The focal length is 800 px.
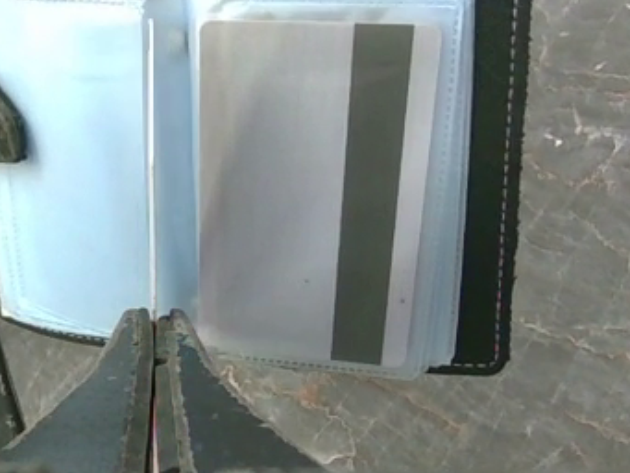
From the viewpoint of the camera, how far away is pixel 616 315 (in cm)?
31.0

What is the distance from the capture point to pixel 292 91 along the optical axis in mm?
181

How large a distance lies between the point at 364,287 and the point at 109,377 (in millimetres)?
100

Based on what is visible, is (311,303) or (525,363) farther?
(525,363)

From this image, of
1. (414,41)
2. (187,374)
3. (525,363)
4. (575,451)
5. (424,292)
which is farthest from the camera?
(525,363)

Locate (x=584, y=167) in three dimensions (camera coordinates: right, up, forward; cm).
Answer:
(10.8, 2.8, 35.3)

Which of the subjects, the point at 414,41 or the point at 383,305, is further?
the point at 383,305

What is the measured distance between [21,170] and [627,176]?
24.0 cm

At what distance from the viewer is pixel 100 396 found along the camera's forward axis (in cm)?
9.7

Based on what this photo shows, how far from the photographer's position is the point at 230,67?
7.13 inches

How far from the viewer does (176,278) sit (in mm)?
201

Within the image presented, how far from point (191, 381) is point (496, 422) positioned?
0.725 ft

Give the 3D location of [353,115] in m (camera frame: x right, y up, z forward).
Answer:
(0.008, 0.027, 0.181)

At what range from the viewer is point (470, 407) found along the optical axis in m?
0.313

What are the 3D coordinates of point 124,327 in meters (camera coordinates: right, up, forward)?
(-0.032, -0.015, 0.130)

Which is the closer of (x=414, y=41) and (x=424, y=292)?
(x=414, y=41)

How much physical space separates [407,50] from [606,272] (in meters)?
0.177

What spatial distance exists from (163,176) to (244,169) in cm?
2.0

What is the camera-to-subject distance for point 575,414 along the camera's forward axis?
0.967 ft

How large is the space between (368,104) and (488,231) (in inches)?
1.66

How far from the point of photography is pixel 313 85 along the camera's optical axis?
0.180 metres

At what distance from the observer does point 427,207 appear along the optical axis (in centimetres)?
18.8

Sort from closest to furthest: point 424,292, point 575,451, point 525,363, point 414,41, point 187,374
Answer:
point 187,374
point 414,41
point 424,292
point 575,451
point 525,363
